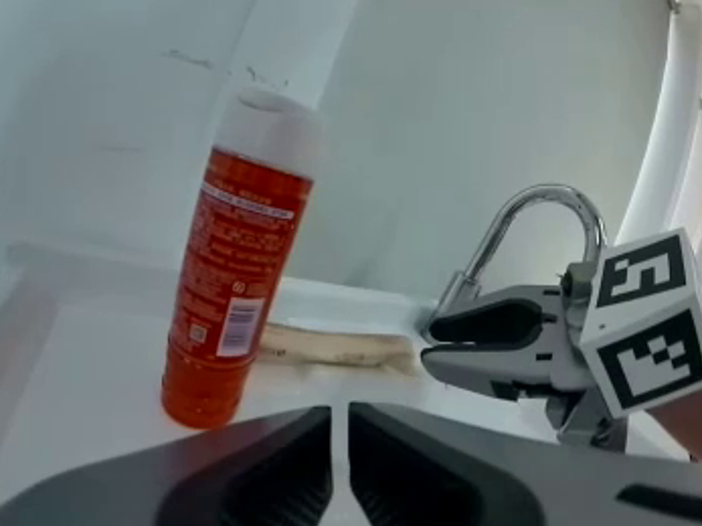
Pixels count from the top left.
[request] What distance separates the chrome faucet at x=490, y=233 from the orange spray bottle at x=235, y=272?
1) 18.1 centimeters
2) 65.2 centimeters
3) 9.5 centimeters
4) 34.3 centimeters
[reply] 4
[request] Verify: width of the orange spray bottle > 3 centimeters?
1) Yes
2) No
[reply] 1
[request] Determine whether the chrome faucet or the orange spray bottle is closer to the camera.
1) the chrome faucet
2) the orange spray bottle
[reply] 2
